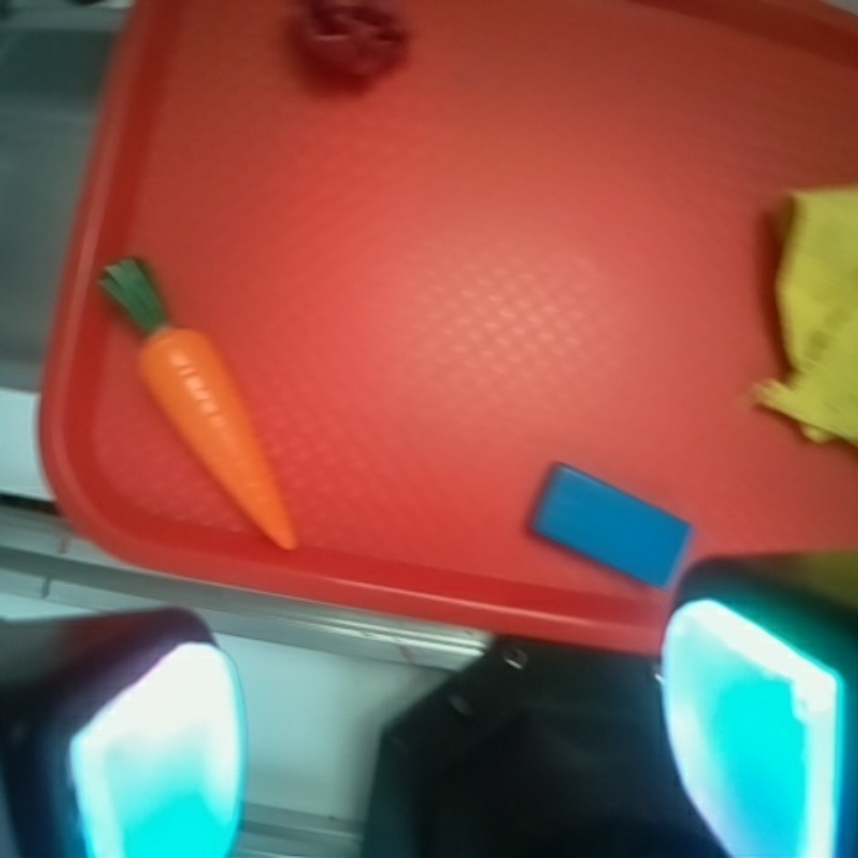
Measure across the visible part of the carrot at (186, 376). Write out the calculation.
Physical size ≈ 12.6 cm
Endpoints: (112, 265), (295, 541)
Apparent size = √((295 − 112)² + (541 − 265)²) = 331 px
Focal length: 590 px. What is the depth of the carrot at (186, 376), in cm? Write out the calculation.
Depth = focal length × physical size ÷ apparent size = 590 × 12.6 ÷ 331 = 22.5 cm
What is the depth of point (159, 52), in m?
0.24
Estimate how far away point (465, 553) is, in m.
0.24
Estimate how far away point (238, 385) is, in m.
0.24
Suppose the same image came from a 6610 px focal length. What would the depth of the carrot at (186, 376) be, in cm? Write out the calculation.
Depth = focal length × physical size ÷ apparent size = 6610 × 12.6 ÷ 331 = 251.6 cm
